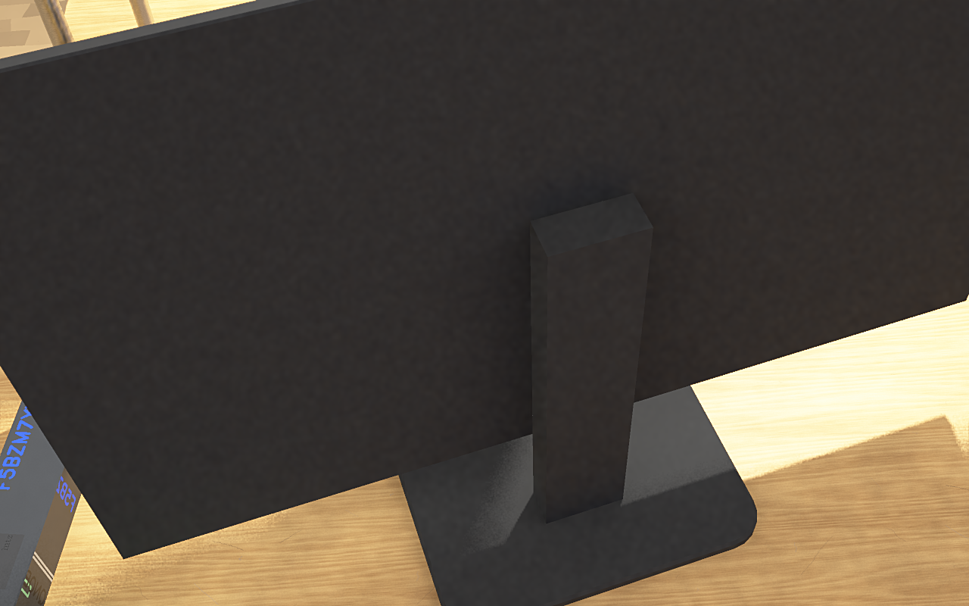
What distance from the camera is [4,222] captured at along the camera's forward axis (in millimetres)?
460

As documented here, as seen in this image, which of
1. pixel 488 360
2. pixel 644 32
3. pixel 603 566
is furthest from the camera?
pixel 603 566

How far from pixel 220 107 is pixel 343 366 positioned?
0.189m

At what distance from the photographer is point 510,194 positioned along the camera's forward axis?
1.786 feet

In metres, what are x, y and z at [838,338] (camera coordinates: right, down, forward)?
(0.234, 0.023, 0.751)

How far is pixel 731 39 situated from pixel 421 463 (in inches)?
12.74

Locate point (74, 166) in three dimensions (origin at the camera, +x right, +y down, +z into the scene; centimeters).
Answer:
(-16.2, -5.4, 45.1)

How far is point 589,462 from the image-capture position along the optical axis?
2.337ft

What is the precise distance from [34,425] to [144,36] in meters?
0.453

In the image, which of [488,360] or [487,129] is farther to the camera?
[488,360]

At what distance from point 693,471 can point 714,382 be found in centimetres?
8.4

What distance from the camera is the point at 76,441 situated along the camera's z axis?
1.896ft

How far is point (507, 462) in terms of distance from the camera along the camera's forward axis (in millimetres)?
787

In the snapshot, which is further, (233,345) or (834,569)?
(834,569)

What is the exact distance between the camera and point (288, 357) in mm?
582

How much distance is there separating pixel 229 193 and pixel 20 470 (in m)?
0.380

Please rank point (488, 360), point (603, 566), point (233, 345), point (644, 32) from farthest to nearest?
point (603, 566), point (488, 360), point (233, 345), point (644, 32)

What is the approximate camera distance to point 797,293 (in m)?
0.693

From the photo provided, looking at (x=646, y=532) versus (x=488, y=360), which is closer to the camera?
(x=488, y=360)

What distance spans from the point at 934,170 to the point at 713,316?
0.149 meters

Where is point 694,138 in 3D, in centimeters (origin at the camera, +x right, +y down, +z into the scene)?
(10.3, -8.1, 55.7)

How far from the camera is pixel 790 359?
84.4 cm

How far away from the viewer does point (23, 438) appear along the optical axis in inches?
30.76
